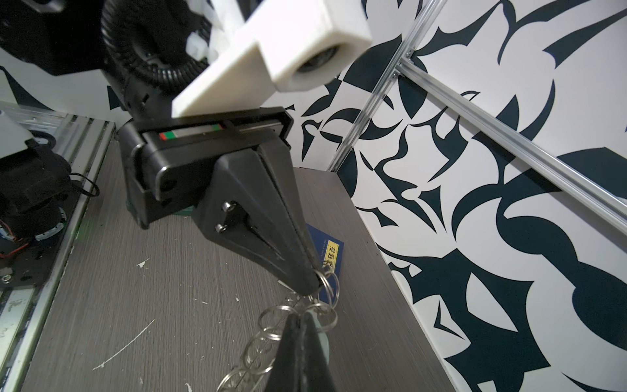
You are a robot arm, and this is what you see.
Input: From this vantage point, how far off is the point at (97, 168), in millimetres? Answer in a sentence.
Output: From the viewpoint of this photo, the point at (97, 168) is 476 millimetres away.
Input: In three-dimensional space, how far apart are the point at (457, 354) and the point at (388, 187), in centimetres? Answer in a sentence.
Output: In the real scene, the point at (457, 354) and the point at (388, 187) are separated by 43.3 centimetres, point to point.
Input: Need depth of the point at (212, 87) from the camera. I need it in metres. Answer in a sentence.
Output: The point at (212, 87) appears at a camera distance of 0.093 metres.
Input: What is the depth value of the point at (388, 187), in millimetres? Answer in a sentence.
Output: The point at (388, 187) has a depth from the camera of 712 millimetres.
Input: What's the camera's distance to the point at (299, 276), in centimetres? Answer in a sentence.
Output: The point at (299, 276) is at a depth of 11.7 centimetres.
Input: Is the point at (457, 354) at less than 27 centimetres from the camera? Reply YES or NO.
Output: NO.
